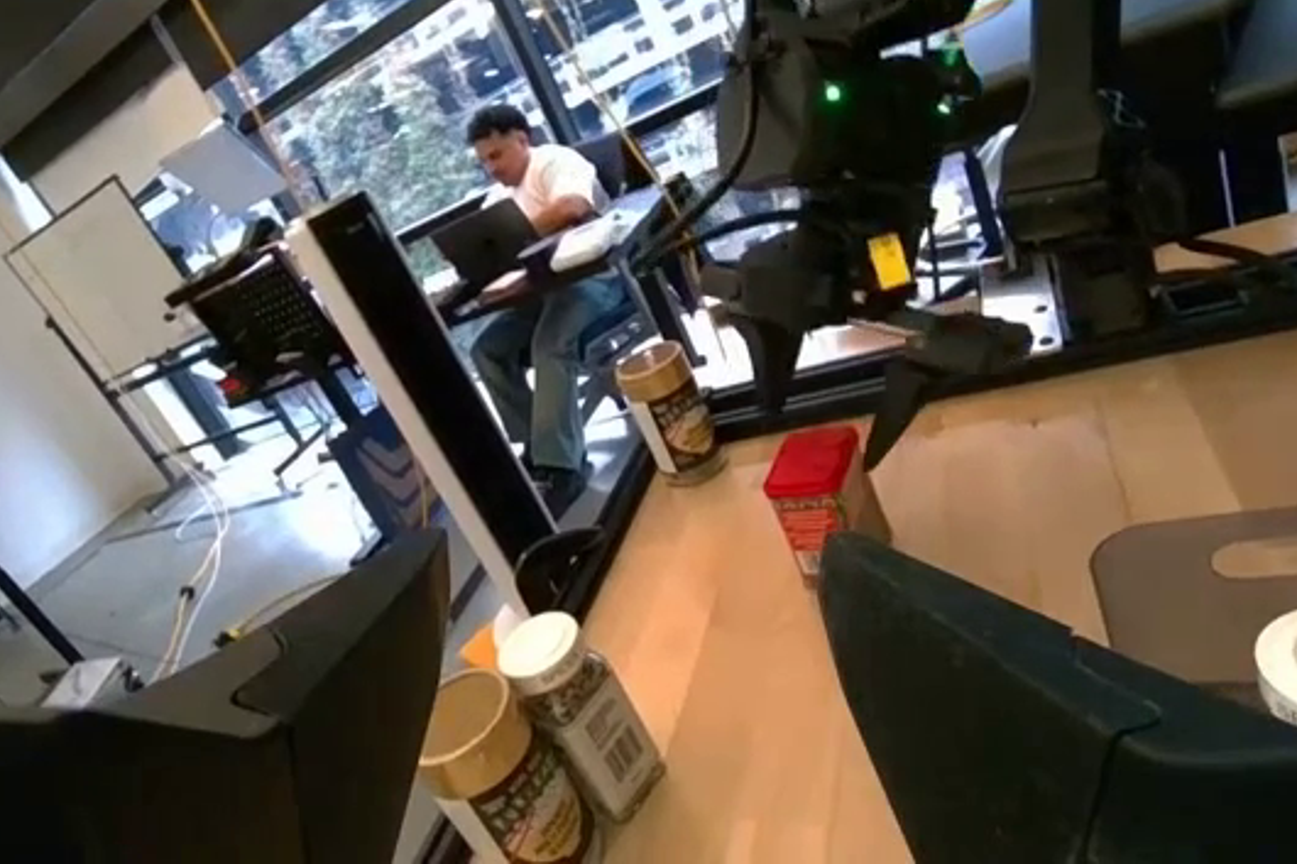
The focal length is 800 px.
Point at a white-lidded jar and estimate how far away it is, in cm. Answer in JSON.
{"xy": [564, 679], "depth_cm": 38.3}
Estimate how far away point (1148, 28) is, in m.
0.73
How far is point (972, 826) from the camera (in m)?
0.07
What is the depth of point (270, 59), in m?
3.33
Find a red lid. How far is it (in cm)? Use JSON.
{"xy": [813, 461], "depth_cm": 45.9}
